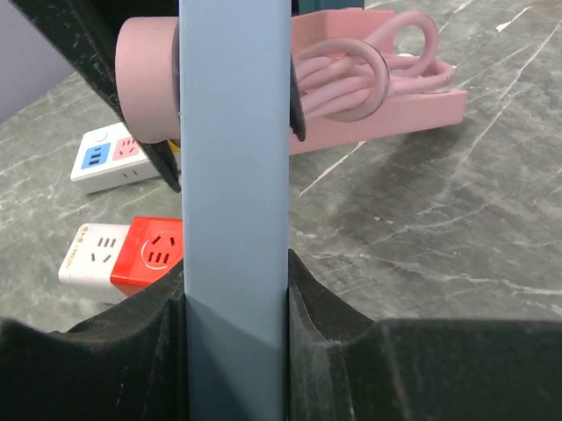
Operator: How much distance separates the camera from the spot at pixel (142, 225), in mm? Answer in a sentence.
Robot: From the viewpoint of this photo, the spot at pixel (142, 225) is 298 mm away.
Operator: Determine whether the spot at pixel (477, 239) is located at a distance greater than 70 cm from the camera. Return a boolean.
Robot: false
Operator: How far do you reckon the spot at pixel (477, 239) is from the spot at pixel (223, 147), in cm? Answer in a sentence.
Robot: Measured point to point, the spot at pixel (477, 239) and the spot at pixel (223, 147) are 25.6 cm apart.
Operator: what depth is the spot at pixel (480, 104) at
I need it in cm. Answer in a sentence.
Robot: The spot at pixel (480, 104) lies at roughly 35.7 cm from the camera.
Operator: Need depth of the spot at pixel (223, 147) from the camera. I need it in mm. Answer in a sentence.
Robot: The spot at pixel (223, 147) is at a depth of 92 mm.
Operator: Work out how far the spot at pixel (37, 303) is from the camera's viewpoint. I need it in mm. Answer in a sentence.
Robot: Looking through the camera, the spot at pixel (37, 303) is about 369 mm away.
